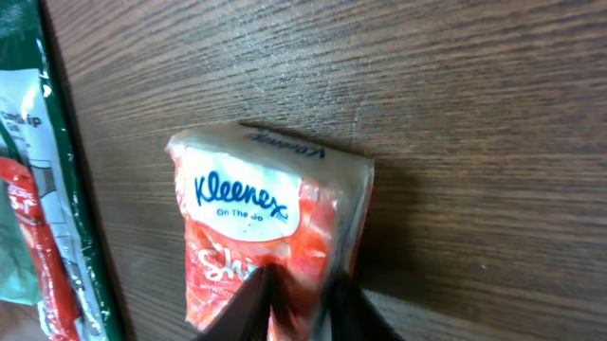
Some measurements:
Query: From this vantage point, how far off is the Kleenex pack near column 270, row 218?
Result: ~8.5 centimeters.
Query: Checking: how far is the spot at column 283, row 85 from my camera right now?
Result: ~9.2 centimeters.
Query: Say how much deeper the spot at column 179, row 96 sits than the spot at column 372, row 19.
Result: ~4.3 centimeters.
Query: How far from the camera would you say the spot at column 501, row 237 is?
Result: ~7.2 centimeters.
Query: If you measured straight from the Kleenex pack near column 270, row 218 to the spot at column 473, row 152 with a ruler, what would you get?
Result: ~5.3 centimeters.
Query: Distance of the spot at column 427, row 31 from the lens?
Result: ~6.8 centimeters.
